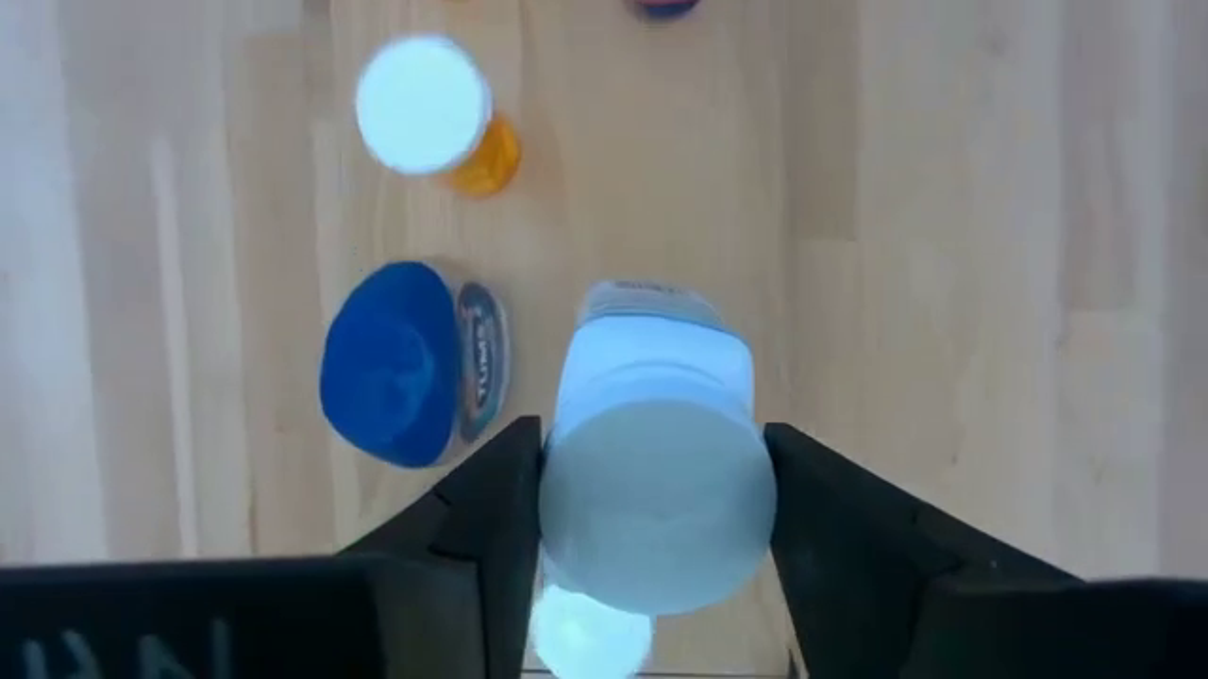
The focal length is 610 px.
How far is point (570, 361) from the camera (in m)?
0.116
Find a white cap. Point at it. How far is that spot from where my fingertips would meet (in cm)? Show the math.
Where the fingertips would meet: pixel (665, 452), depth ≈ 11.0 cm
White cap: pixel (421, 87), depth ≈ 20.7 cm
Forward = object depth - fingertip depth = 20.7 - 11.0 = 9.7 cm
Right of the fingertips ≈ -7.4 cm
Down from the fingertips ≈ -10.7 cm
Distance = √(forward² + right² + down²) = √(9.7² + (-7.4)² + (-10.7)²) = 16.2 cm
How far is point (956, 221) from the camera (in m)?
0.298
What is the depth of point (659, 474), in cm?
9.8
